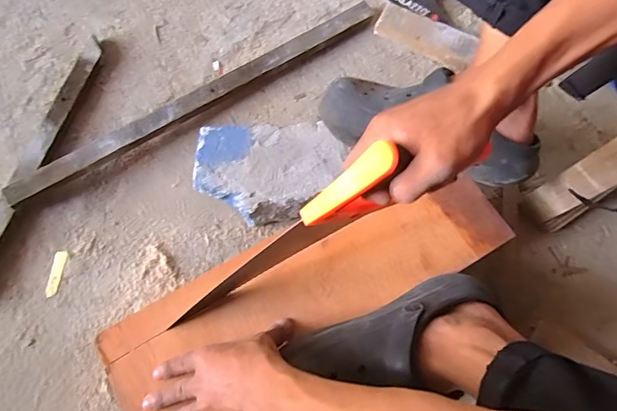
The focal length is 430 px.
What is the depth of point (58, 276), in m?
0.57
